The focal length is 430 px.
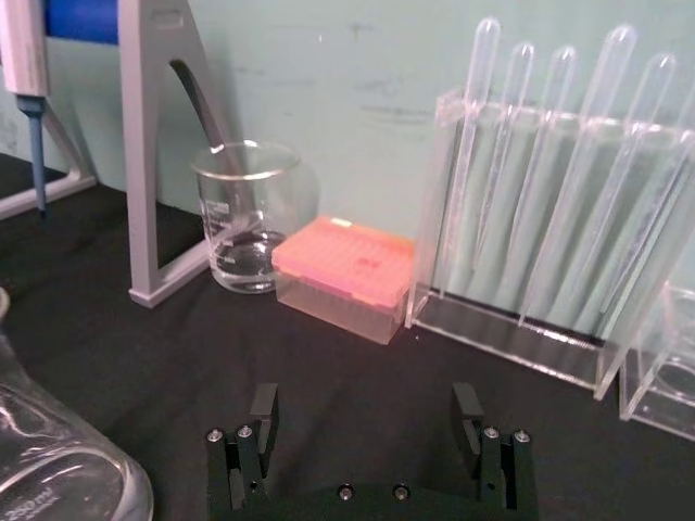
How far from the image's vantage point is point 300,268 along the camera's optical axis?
0.354 m

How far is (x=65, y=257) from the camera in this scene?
17.21 inches

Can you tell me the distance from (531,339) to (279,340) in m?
0.207

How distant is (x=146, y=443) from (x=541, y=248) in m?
0.318

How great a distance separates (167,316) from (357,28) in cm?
28.3

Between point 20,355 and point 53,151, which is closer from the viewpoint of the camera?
point 20,355

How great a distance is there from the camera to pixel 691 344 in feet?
0.883

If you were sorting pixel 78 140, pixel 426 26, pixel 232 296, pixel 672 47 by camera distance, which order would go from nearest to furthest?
pixel 672 47 < pixel 426 26 < pixel 232 296 < pixel 78 140

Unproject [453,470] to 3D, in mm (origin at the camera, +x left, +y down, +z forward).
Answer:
(-65, 127, 256)

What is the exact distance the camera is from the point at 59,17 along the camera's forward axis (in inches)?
13.17

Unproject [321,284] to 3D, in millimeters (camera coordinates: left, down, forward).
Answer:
(18, 20, 346)

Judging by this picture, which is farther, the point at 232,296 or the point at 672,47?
the point at 232,296

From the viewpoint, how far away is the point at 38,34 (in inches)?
13.15

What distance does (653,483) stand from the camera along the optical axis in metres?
0.253

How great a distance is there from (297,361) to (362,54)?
9.78 inches

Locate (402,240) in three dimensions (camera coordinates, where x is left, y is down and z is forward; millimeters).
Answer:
(-51, -18, 384)

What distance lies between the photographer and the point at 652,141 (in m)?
0.249

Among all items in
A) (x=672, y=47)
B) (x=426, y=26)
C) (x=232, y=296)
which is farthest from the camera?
(x=232, y=296)

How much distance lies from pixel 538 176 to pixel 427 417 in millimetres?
193

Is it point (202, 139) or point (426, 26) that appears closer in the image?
point (426, 26)

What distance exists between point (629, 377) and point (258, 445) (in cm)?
28.4

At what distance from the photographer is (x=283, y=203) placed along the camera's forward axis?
36.3 cm

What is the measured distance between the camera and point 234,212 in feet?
1.147
